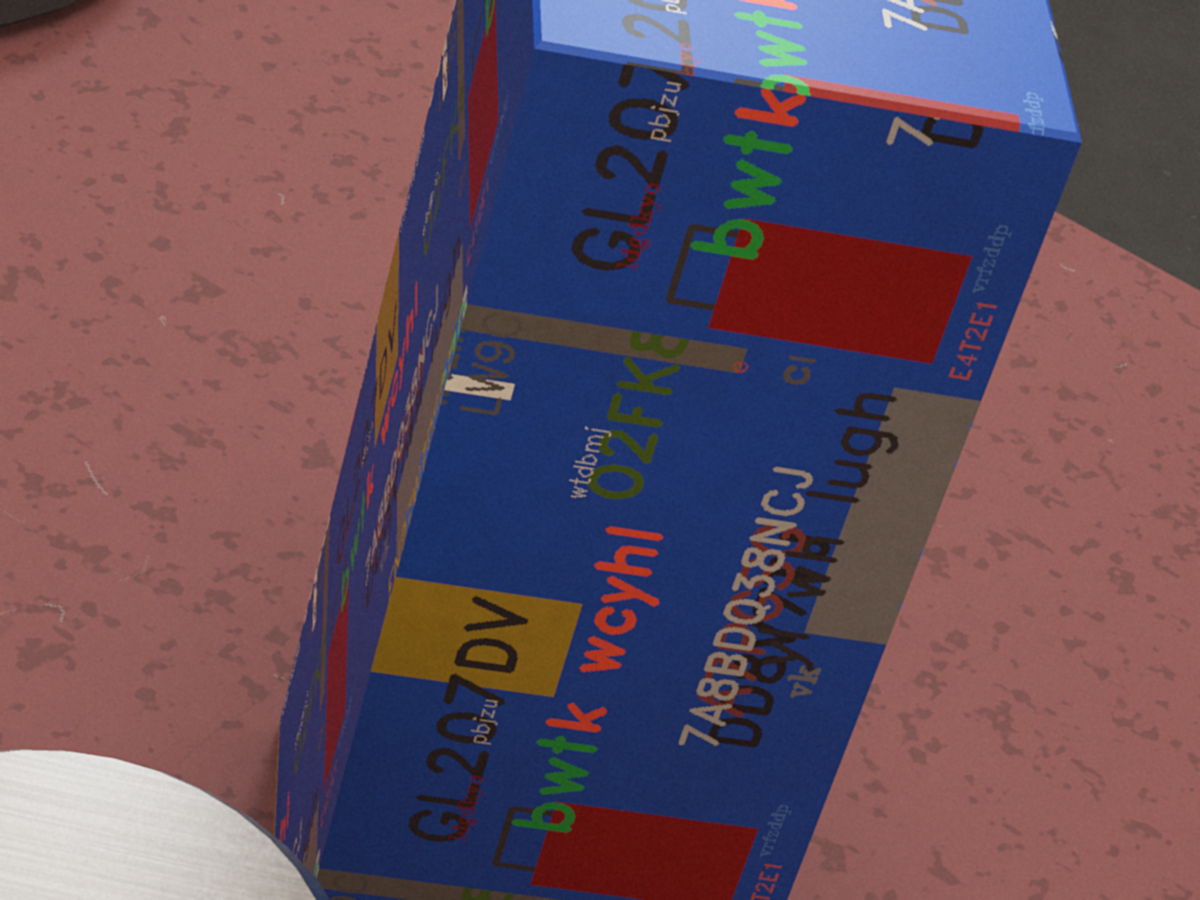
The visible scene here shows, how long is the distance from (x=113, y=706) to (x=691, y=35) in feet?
0.712

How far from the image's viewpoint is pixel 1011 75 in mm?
452

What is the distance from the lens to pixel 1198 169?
2.515m

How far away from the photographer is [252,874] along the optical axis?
1.448 ft

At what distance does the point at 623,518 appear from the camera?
48.3 cm

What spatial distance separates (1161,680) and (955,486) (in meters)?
0.060

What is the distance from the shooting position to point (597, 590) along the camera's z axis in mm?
492

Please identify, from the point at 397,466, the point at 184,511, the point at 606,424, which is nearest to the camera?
the point at 606,424

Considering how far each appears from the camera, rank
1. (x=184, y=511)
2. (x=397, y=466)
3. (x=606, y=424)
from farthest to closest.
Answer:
(x=184, y=511)
(x=397, y=466)
(x=606, y=424)

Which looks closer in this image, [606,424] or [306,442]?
[606,424]

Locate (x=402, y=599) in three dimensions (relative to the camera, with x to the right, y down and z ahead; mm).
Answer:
(-27, 21, 491)

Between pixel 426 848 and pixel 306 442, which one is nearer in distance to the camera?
pixel 426 848

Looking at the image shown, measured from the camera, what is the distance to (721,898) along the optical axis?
533mm

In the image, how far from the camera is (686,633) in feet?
1.632

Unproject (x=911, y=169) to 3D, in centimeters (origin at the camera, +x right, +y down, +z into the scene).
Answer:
(3.9, -3.5, 44.7)

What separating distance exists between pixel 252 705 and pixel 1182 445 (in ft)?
0.723

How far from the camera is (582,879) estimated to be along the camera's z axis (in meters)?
0.529

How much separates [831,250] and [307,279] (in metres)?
0.273

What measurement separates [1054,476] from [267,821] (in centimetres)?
19.9

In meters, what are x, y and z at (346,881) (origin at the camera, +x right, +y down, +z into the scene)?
(-0.037, 0.064, 0.528)

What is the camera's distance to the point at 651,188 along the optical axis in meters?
0.447

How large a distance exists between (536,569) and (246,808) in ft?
0.430
